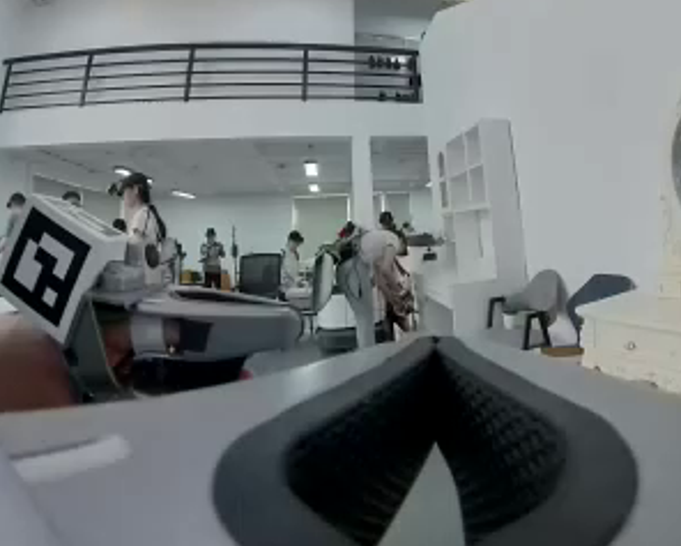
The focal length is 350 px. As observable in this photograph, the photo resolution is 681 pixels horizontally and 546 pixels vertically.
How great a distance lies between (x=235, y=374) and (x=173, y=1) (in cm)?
531.4

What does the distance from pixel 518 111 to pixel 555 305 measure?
129.4 cm

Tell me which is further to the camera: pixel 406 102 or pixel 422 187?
pixel 422 187

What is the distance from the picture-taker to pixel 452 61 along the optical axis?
279.2 centimetres

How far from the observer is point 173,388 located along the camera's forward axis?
24.7 centimetres

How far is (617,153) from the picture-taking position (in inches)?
46.40

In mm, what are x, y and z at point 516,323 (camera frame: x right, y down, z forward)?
(1018, 345, 1930)

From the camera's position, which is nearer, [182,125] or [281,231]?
[182,125]

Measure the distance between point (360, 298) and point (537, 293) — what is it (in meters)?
1.213

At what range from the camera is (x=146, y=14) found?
366.0 centimetres

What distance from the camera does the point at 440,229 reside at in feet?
10.164

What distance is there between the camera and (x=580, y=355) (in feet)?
4.584

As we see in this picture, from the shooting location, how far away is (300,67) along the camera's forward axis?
3782 mm

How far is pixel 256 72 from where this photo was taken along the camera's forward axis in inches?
147.22

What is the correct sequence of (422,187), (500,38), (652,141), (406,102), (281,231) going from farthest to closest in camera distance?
1. (281,231)
2. (422,187)
3. (406,102)
4. (500,38)
5. (652,141)

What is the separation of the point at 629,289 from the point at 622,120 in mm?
799

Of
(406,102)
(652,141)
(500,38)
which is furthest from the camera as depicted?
(406,102)

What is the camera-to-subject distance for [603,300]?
1177mm

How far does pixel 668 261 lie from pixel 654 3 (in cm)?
110.8

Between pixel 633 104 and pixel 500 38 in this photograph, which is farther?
pixel 500 38

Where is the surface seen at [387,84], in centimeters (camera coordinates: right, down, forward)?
(50.4, -232.6, 387.2)

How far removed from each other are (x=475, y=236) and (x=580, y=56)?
1.481 meters

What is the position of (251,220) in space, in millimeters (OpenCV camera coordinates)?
(-1478, -831, 5866)
